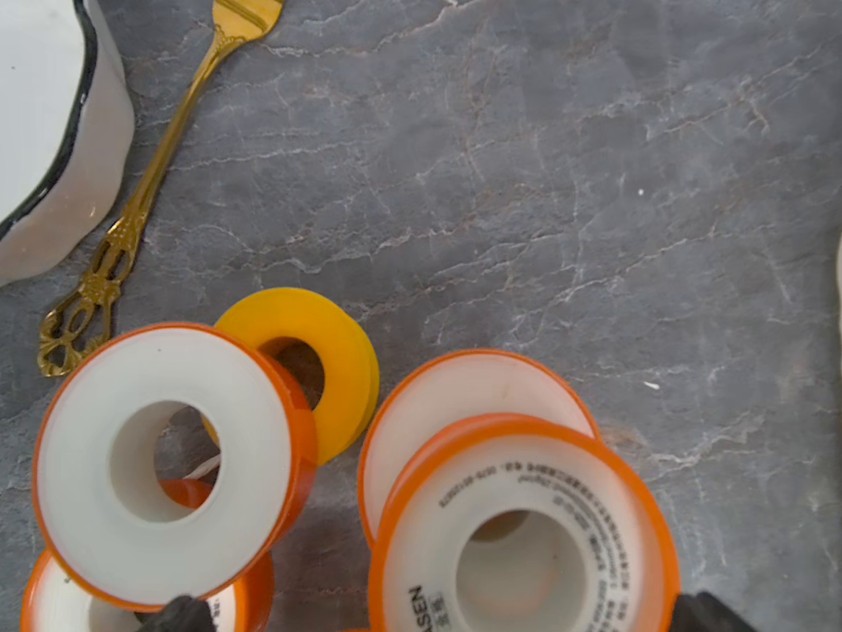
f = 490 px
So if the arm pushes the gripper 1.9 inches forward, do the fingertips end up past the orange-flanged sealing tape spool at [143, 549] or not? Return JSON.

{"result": true}

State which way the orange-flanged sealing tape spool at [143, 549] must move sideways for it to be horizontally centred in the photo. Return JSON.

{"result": "right"}

